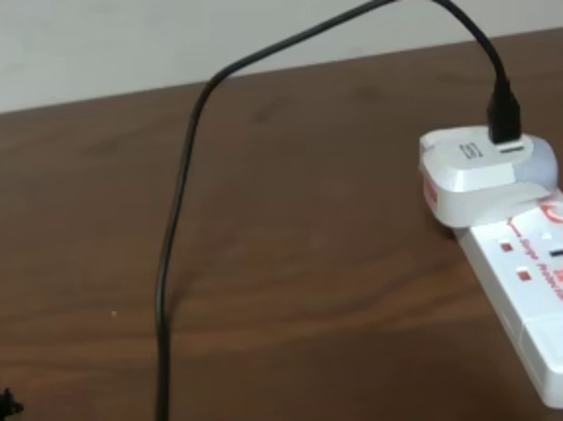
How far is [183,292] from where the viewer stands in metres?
0.371

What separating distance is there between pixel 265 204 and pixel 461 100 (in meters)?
0.194

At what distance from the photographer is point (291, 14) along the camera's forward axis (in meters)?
0.588

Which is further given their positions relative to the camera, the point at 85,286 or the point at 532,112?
the point at 532,112

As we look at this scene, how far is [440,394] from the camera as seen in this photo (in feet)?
0.948

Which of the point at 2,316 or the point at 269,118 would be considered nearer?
the point at 2,316

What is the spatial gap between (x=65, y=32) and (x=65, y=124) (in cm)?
8.6

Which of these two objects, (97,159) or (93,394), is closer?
(93,394)

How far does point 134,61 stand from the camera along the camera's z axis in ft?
1.979

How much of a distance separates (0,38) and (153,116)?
165 millimetres

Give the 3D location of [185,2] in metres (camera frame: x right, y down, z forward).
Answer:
(-0.088, -0.192, 0.576)

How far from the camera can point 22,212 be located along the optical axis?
46.7 centimetres

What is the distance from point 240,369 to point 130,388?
0.054 metres

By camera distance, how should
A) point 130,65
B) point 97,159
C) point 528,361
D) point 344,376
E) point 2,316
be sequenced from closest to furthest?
point 528,361
point 344,376
point 2,316
point 97,159
point 130,65

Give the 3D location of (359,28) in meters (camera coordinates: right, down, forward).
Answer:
(0.076, -0.176, 0.600)

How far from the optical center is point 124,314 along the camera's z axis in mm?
363

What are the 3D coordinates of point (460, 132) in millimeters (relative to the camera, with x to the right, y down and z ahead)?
(101, -45, 355)

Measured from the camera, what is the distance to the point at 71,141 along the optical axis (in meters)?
0.549

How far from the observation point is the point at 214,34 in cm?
59.3

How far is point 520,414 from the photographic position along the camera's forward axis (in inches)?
10.80

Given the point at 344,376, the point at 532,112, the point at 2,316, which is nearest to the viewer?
the point at 344,376

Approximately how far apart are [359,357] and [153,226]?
180 millimetres

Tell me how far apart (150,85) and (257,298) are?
1.093 ft
